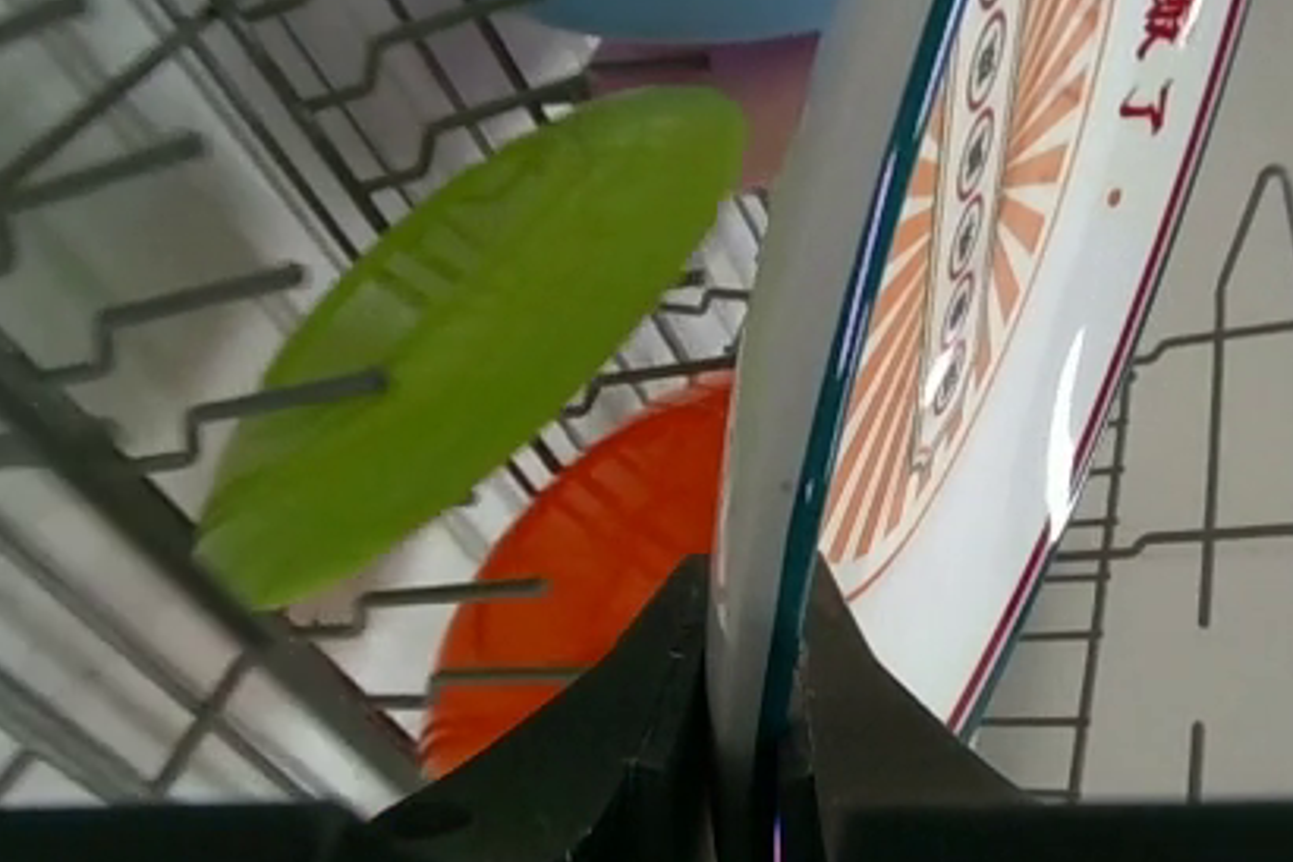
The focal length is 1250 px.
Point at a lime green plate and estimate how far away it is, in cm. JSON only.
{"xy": [482, 344], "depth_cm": 22.7}
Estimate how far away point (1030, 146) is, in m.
0.19
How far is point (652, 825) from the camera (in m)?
0.07
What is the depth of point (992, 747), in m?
0.83
